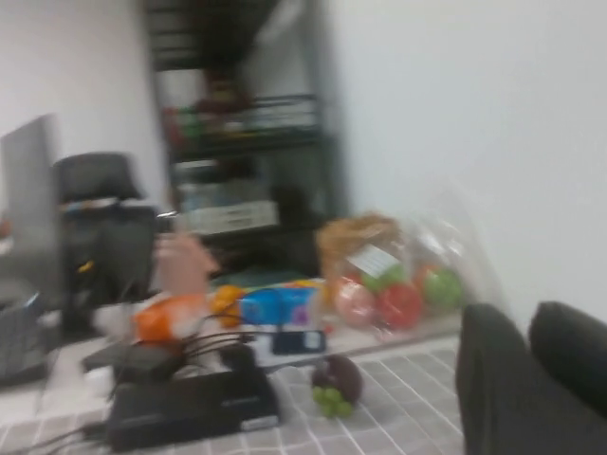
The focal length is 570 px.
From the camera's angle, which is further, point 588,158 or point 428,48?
point 428,48

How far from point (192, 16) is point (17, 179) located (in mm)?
1093

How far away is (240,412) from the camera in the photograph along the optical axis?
65.1 centimetres

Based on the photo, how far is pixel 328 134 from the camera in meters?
1.612

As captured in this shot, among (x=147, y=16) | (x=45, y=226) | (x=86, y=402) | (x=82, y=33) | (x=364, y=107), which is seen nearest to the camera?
(x=86, y=402)

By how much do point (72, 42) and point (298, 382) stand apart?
209.7cm

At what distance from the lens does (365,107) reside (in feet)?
4.433

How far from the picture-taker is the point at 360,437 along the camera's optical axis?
617mm

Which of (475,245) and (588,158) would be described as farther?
(475,245)

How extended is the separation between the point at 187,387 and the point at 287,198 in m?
1.419

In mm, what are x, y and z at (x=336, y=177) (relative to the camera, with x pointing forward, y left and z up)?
(1629, -115, 161)

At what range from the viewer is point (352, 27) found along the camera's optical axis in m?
1.329

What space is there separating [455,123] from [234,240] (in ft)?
2.918

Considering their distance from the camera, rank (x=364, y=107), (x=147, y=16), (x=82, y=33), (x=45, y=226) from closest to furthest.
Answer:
(x=45, y=226)
(x=364, y=107)
(x=147, y=16)
(x=82, y=33)

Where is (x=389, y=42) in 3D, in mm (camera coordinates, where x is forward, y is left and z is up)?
(1177, -191, 393)

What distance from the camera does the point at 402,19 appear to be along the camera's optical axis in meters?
1.108

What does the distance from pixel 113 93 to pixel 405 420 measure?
2134 mm

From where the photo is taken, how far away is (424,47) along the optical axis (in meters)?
1.055

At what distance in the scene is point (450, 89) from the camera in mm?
1003

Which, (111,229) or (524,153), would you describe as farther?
(111,229)

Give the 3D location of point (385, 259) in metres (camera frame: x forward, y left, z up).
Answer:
(1.062, -0.167, -0.047)

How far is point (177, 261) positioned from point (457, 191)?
1.775ft

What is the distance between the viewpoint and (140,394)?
706mm
